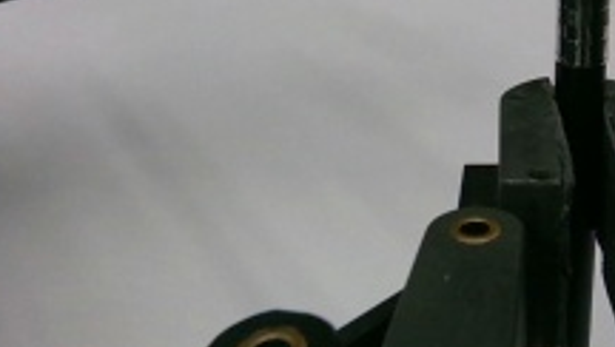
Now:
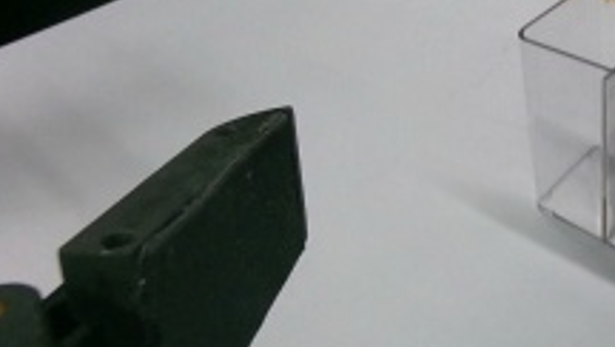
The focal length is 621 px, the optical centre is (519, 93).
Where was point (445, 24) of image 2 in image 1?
out of view
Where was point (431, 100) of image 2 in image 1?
hidden
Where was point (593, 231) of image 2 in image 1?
out of view
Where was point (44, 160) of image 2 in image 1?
[191, 83]
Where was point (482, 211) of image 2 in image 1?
out of view
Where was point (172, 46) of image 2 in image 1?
out of view
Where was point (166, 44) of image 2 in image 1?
out of view
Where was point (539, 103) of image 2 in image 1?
out of view
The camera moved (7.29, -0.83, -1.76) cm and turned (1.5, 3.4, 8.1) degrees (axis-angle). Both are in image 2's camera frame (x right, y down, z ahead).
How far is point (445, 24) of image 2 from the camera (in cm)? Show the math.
Same point in image 1: out of view, so can't triangulate
Depth ≈ 46.3 cm
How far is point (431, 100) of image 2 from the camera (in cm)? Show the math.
Same point in image 1: hidden, so can't triangulate
Depth ≈ 38.8 cm
